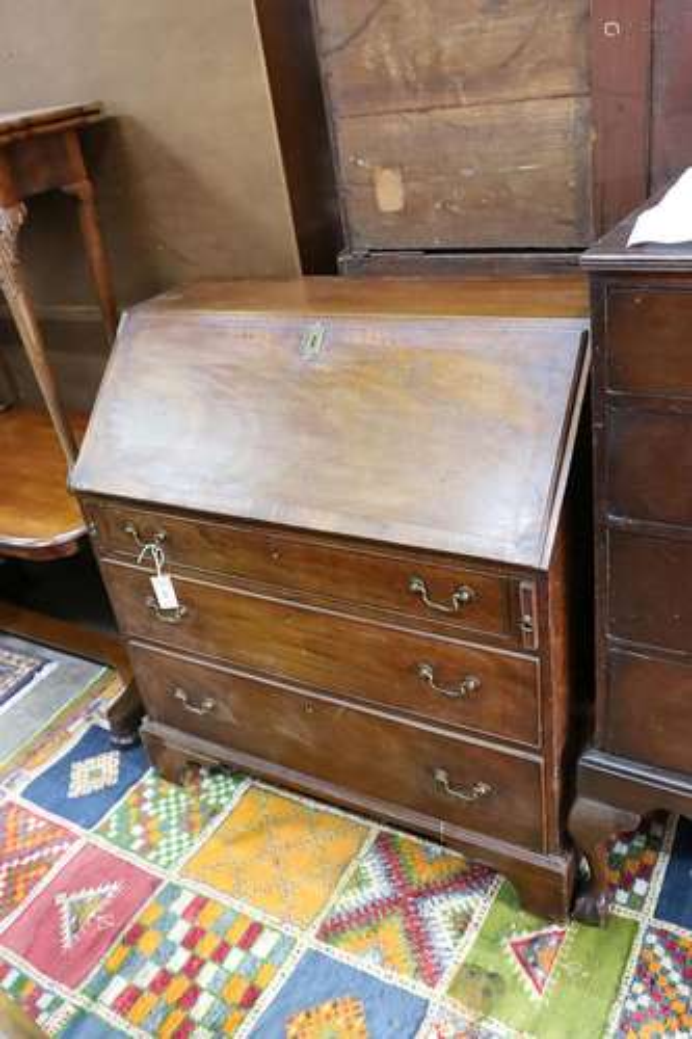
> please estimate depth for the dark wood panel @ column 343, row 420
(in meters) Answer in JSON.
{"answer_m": 2.20}
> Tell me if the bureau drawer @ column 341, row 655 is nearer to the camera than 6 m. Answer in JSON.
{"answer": true}
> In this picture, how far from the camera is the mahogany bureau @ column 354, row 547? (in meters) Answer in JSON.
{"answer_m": 2.16}
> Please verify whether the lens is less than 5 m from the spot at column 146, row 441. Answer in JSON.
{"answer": true}
